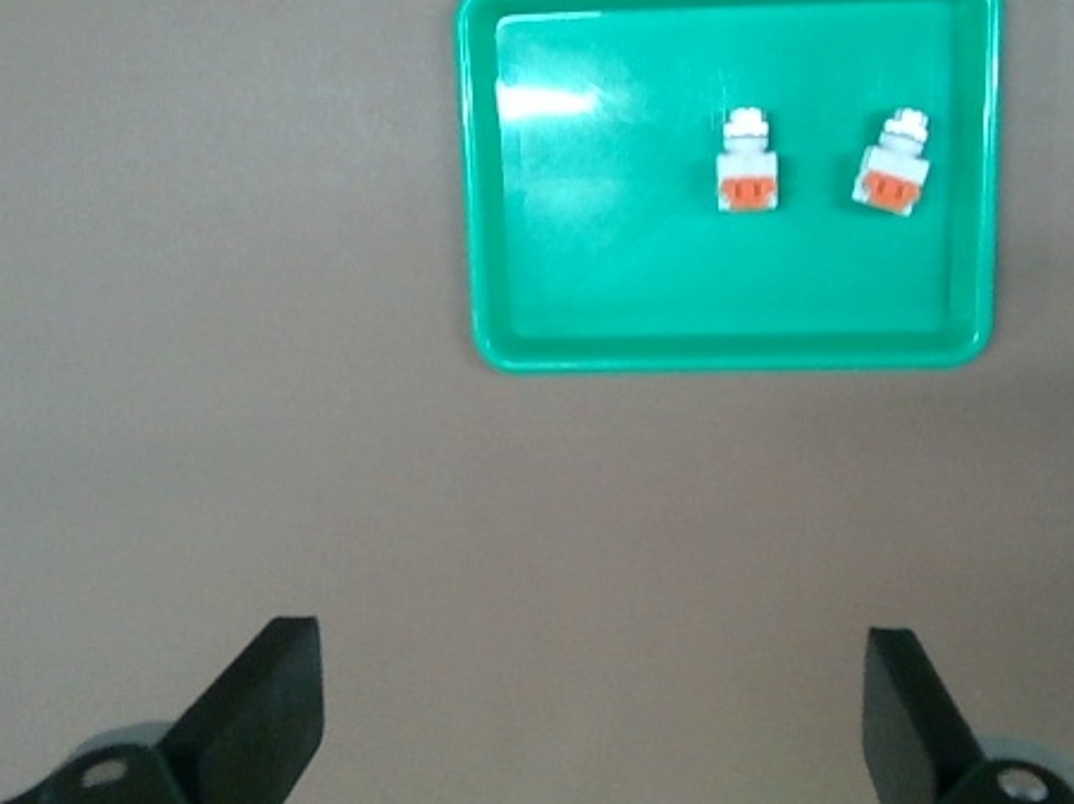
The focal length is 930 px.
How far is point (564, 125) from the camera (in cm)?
60.9
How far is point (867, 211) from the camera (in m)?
0.607
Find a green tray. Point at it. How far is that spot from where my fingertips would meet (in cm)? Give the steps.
Where the fingertips would meet: at (593, 682), depth: about 16.4 cm
Green tray: at (600, 77), depth: about 60.2 cm
Forward = object depth - fingertip depth = 60.2 - 16.4 = 43.8 cm
Right of the fingertips: about -2.3 cm
Down from the fingertips: about -22.8 cm
Distance = sqrt(forward^2 + right^2 + down^2) = sqrt(43.8^2 + (-2.3)^2 + (-22.8)^2) = 49.4 cm
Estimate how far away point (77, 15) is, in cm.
61.3
